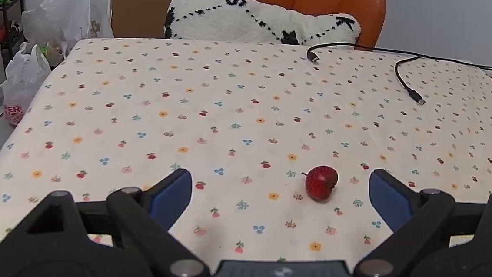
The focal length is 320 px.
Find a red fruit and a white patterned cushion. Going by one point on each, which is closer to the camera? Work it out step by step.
Red fruit: at (321, 183), depth ≈ 22.3 cm
White patterned cushion: at (259, 22), depth ≈ 75.2 cm
Depths: 22.3 < 75.2
Closer: red fruit
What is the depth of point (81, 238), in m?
0.062
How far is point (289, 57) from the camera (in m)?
0.430
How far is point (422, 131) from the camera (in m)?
0.340
